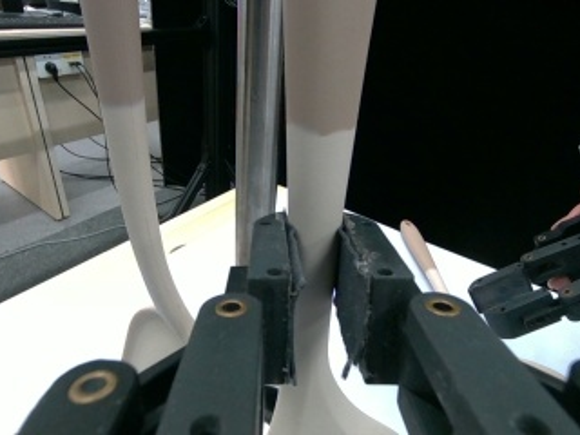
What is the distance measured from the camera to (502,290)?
0.871 feet

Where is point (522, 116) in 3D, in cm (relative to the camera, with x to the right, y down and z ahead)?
(58.4, -25.3, 99.6)

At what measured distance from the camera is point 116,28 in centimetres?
11.1

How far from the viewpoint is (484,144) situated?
1067 millimetres

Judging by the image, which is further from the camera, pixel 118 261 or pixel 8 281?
pixel 8 281

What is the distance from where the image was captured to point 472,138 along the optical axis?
1.08 meters

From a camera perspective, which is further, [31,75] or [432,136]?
[31,75]

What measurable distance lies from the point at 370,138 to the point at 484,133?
32.3 centimetres

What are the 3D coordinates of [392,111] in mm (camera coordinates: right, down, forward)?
(301, -313, 1167)

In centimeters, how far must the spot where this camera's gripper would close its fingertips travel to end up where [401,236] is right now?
47.9

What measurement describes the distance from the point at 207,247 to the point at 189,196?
1.10m

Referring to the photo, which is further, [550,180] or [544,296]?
[550,180]

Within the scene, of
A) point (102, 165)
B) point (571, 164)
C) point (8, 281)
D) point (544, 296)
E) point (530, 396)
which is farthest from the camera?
point (102, 165)

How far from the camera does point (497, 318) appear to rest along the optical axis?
24.6cm

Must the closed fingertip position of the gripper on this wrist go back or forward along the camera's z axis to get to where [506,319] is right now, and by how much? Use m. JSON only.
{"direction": "forward", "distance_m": 0.130}

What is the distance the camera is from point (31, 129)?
1.43m

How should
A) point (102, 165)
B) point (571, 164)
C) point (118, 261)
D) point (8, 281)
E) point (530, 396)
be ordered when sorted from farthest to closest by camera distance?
point (102, 165) > point (8, 281) > point (571, 164) > point (118, 261) > point (530, 396)

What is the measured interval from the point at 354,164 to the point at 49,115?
114.3cm

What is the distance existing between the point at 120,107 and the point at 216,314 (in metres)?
0.09

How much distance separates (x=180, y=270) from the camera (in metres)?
0.47

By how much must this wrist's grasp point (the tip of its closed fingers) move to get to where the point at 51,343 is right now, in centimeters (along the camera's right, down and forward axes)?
(-23.1, 11.1, 24.8)

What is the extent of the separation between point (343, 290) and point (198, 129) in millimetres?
1520

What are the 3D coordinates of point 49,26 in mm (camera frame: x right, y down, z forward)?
(-838, -668, 1343)

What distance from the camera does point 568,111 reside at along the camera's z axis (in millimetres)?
942

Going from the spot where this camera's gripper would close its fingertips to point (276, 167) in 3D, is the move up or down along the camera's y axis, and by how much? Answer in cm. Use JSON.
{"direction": "up", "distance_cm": 2.8}

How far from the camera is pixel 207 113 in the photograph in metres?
1.46

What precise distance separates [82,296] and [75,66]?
4.313ft
